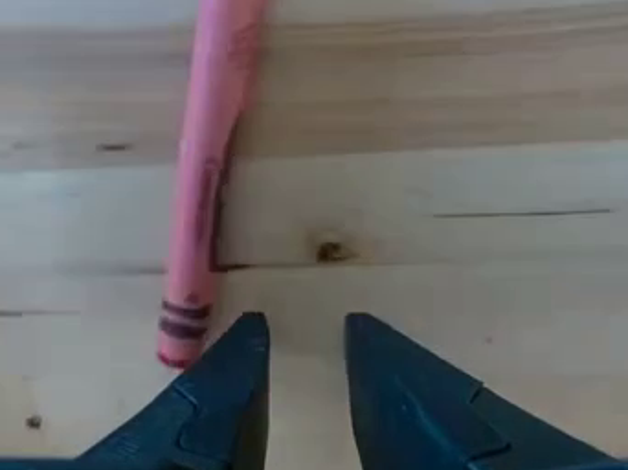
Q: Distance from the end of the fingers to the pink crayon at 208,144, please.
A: Something like 4.2 centimetres.
